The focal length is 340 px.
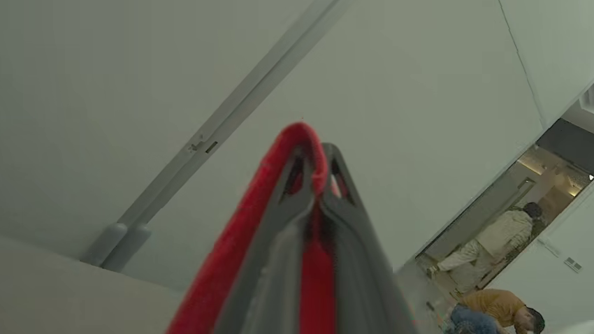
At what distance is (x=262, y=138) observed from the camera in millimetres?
773

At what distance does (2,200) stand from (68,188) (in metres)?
0.101

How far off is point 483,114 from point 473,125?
0.046 metres

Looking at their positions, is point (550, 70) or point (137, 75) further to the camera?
point (550, 70)

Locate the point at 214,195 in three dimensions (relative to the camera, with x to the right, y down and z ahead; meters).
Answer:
(-0.188, 0.065, 0.797)

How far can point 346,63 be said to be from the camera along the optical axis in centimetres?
76.8

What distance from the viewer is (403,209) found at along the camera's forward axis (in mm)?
1161

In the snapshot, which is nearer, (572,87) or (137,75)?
(137,75)

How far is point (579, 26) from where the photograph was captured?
100.8 cm

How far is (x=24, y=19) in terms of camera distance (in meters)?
0.471

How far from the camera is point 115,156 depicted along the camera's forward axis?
63.8 cm

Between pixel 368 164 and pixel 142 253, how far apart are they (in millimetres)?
617

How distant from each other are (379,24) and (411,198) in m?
0.613

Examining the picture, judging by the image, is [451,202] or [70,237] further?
[451,202]

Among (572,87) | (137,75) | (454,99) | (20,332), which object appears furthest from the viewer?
(572,87)

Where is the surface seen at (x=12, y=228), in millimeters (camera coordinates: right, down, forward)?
(-511, 110, 616)

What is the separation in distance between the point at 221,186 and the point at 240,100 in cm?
21.2

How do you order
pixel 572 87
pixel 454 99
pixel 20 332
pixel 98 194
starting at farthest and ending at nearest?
pixel 572 87
pixel 454 99
pixel 98 194
pixel 20 332

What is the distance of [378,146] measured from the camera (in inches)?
37.62

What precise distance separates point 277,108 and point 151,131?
26.1cm

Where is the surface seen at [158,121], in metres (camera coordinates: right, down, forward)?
(-0.261, -0.086, 0.640)

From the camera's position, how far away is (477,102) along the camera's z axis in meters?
1.029

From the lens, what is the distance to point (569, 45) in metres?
1.034
